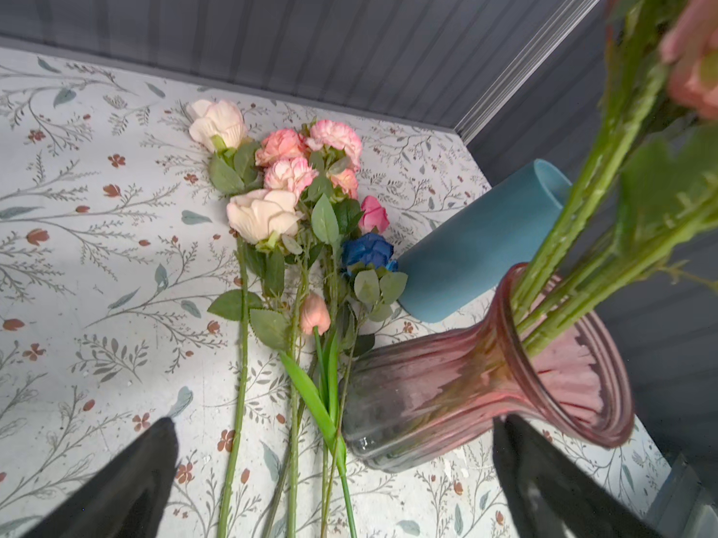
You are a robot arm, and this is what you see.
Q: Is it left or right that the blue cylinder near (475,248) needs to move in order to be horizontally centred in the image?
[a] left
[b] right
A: [a] left
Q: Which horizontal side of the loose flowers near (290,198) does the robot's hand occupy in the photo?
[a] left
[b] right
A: [b] right
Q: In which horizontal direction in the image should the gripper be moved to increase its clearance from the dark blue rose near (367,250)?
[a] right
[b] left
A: [b] left
